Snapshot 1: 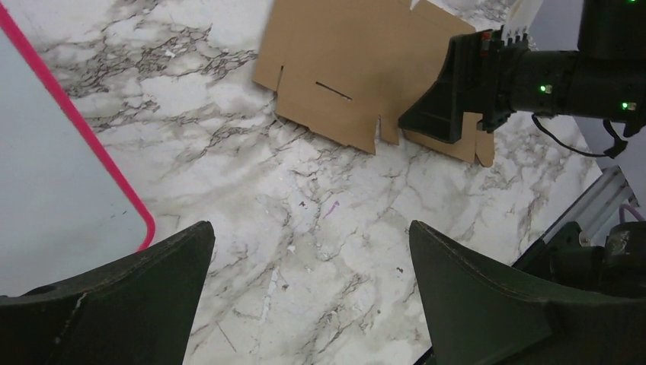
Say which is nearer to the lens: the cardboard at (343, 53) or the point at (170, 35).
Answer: I'd say the point at (170, 35).
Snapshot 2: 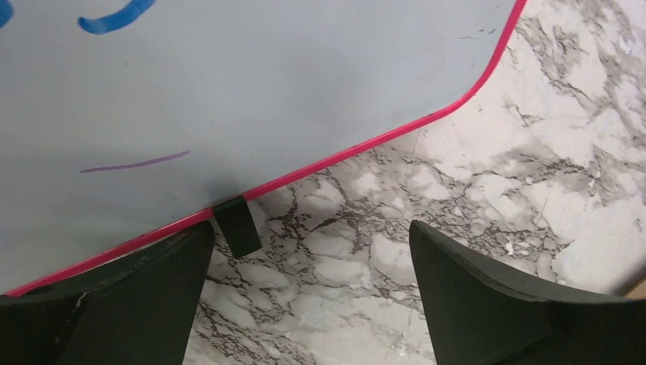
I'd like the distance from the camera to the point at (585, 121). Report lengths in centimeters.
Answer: 23.4 cm.
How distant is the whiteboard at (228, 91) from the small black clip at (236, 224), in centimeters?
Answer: Around 5.7 cm.
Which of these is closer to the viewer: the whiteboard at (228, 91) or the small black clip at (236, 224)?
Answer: It looks like the whiteboard is nearer.
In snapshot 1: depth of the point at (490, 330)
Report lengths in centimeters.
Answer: I'd say 7.7 cm.
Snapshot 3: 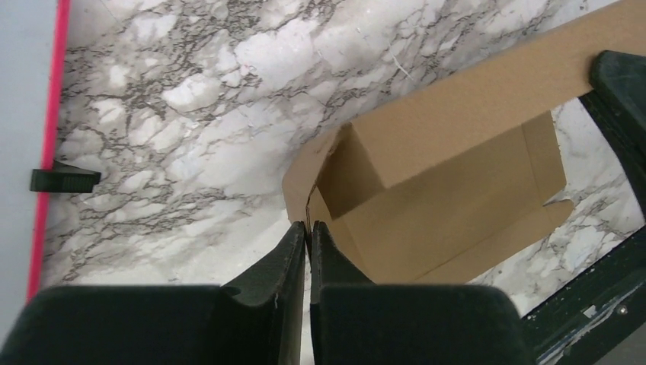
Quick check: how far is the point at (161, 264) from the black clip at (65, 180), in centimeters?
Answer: It comes to 9.0 cm.
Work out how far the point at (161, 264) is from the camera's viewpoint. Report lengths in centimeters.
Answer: 25.3 cm.
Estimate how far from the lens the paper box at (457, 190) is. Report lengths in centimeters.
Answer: About 30.2 cm.
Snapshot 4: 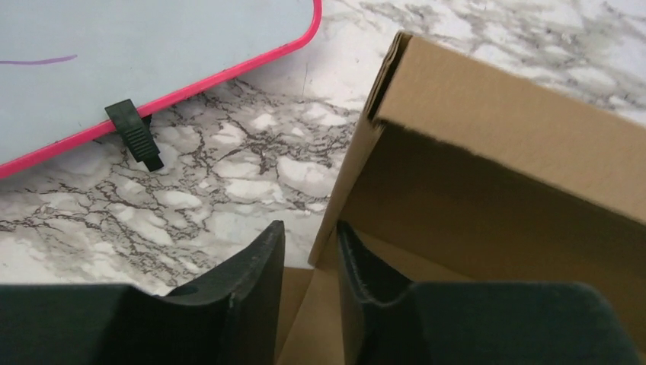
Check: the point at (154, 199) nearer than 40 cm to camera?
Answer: Yes
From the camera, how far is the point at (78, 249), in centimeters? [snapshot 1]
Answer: It's roughly 20.7 cm from the lens.
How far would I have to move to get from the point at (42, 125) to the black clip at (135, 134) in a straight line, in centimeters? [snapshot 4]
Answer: About 4.1 cm, straight-line.
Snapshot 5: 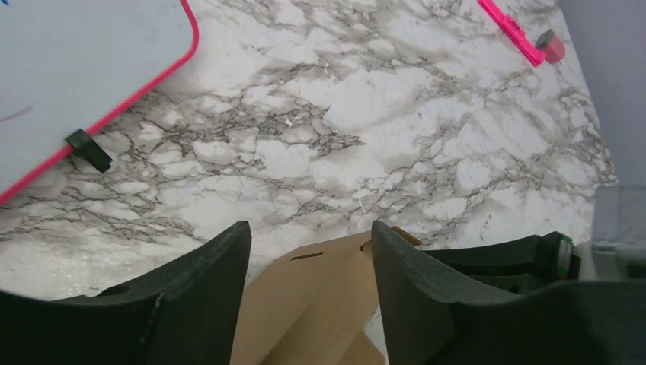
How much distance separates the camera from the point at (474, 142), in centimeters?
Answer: About 46.6 cm.
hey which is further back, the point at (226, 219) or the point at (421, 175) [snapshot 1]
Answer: The point at (421, 175) is further.
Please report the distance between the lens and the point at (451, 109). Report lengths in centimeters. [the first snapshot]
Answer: Depth: 32.6 cm.
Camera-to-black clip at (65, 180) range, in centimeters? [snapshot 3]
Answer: The camera is 19.7 cm from the black clip at (65, 180).
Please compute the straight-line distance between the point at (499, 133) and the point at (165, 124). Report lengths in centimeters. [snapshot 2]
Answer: approx 19.6 cm
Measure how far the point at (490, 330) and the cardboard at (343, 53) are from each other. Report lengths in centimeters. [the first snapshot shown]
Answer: About 38.8 cm apart.
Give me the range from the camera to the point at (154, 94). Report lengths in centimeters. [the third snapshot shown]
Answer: Roughly 22.8 cm from the viewpoint.
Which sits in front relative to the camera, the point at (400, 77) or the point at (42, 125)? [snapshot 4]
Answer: The point at (400, 77), it seems.
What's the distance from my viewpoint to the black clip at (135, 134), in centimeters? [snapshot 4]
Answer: Depth: 16.9 cm.
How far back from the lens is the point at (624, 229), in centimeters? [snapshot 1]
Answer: Looks like 40.8 cm.
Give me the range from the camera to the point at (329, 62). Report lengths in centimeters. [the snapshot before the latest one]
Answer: About 24.7 cm.
